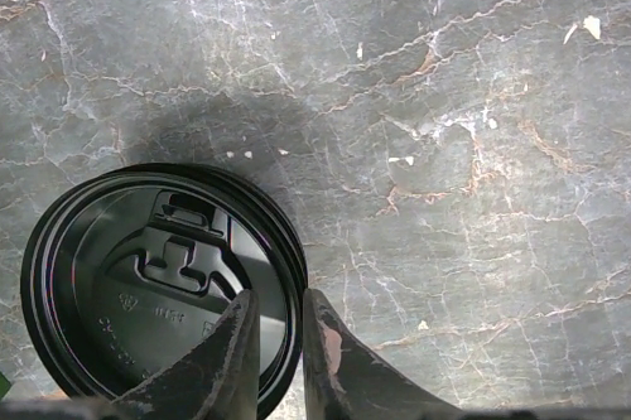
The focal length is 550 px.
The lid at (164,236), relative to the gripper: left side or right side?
left
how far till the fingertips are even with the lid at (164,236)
0.029 metres
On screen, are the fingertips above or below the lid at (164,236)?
below
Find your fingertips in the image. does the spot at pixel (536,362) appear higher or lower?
lower
